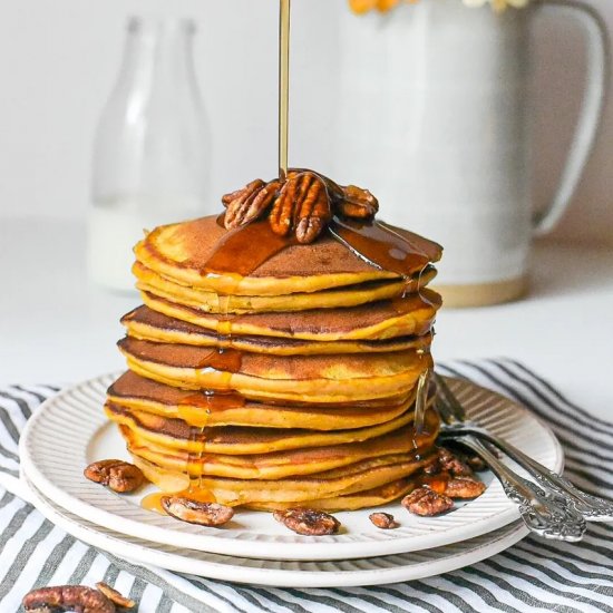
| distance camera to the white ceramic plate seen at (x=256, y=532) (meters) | 0.66 |
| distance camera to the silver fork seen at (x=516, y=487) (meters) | 0.68 |
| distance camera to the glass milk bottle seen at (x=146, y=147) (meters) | 1.08 |
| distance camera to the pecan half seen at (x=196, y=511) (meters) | 0.66 |
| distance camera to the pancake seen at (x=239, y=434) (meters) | 0.69 |
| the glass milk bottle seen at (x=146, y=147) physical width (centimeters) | 7 |
